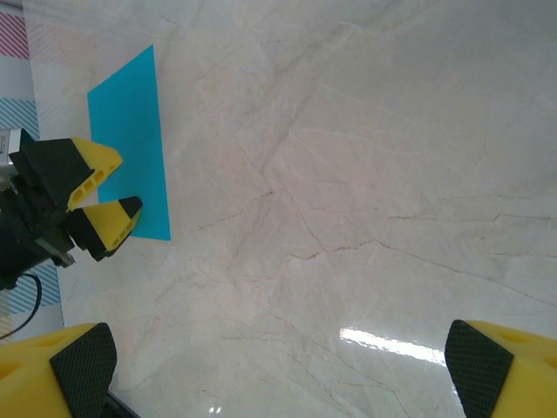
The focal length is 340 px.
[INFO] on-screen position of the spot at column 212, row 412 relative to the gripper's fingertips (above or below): below
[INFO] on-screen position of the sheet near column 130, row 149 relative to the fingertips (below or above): above
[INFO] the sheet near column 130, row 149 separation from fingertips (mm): 361
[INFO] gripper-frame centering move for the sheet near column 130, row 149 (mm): 170 left / 38 down
